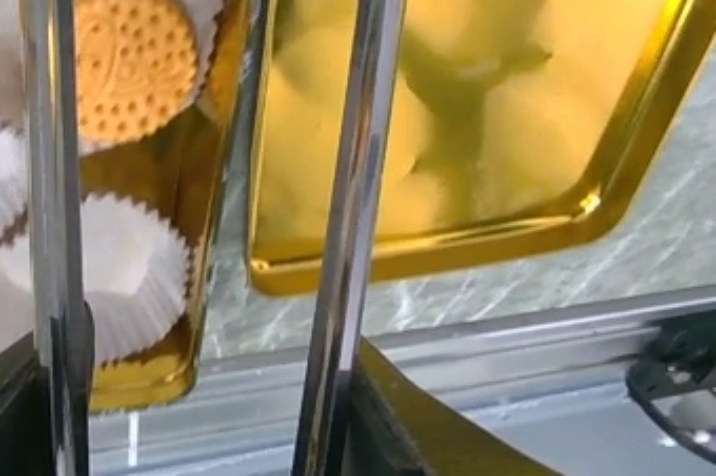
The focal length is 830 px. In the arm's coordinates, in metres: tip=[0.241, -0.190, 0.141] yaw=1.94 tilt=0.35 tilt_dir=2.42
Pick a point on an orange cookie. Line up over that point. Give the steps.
Orange cookie: pixel (135, 32)
Spot straight below the gripper: (204, 330)
Offset right in the image ≈ 0.013 m (measured in the arm's xy plane; from this camera angle, the point appears left of the landing spot)
Offset up in the image ≈ -0.001 m
Image right, in the arm's axes = (cos(yaw), sin(yaw)) = (cos(1.94), sin(1.94)) = (-0.361, 0.933)
Image up, in the arm's axes = (-sin(yaw), cos(yaw)) = (-0.933, -0.361)
Move = offset right × image right + offset up × image up = 0.013 × (-0.361, 0.933) + (-0.001) × (-0.933, -0.361) = (-0.004, 0.012) m
Target = tip + move = (0.241, -0.190) + (-0.004, 0.012) = (0.237, -0.178) m
Distance to move = √((-0.004)² + 0.012²) = 0.013 m
Already lined up (within 0.02 m)? 0.013 < 0.02, so yes
